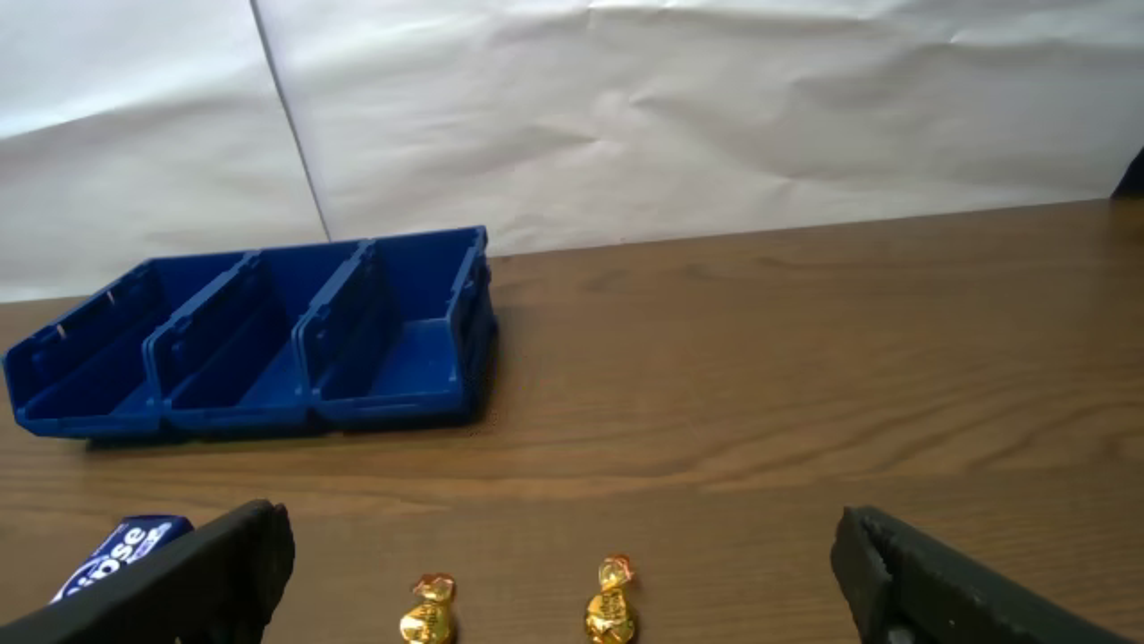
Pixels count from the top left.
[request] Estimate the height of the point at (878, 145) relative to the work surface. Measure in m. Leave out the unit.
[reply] 0.080
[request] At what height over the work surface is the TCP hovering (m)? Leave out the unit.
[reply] 0.171
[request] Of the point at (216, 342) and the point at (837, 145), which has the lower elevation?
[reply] point at (216, 342)
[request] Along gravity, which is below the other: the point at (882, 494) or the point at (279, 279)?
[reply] point at (882, 494)
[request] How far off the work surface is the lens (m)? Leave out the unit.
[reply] 0.248
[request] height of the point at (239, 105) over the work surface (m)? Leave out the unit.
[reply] 0.180
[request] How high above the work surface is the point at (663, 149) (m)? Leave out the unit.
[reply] 0.096
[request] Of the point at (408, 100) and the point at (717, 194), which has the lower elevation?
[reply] point at (717, 194)
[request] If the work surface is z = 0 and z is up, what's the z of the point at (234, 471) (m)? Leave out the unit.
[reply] 0.000
